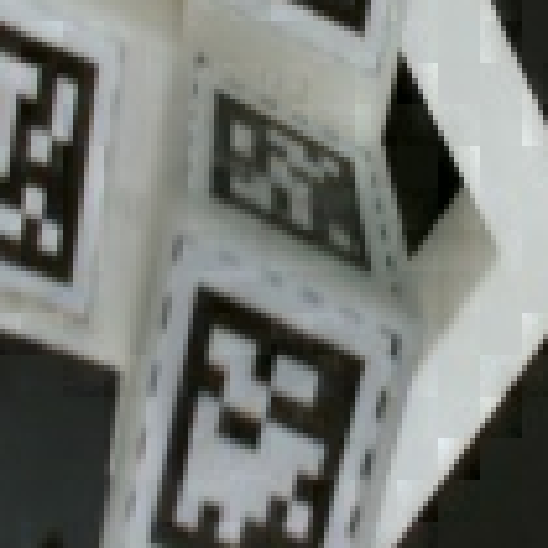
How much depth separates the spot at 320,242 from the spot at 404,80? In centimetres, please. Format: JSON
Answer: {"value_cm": 12.8}
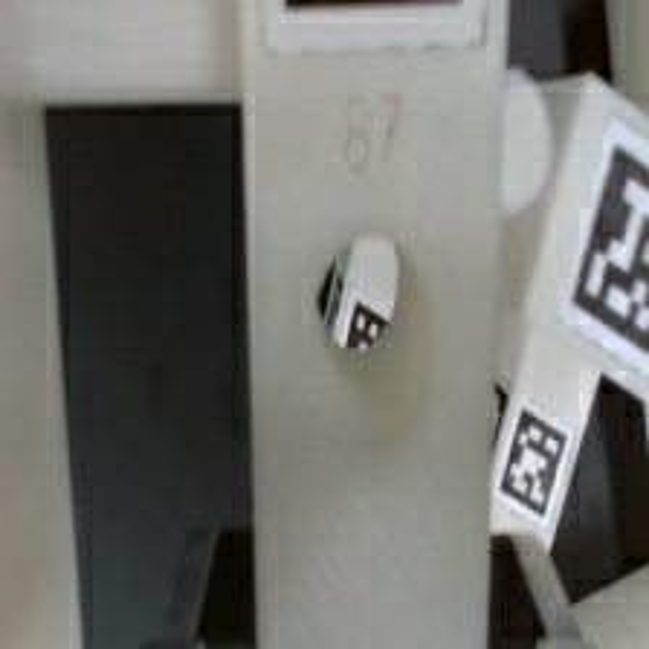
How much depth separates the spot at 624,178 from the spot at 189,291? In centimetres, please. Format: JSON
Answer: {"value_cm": 10.1}
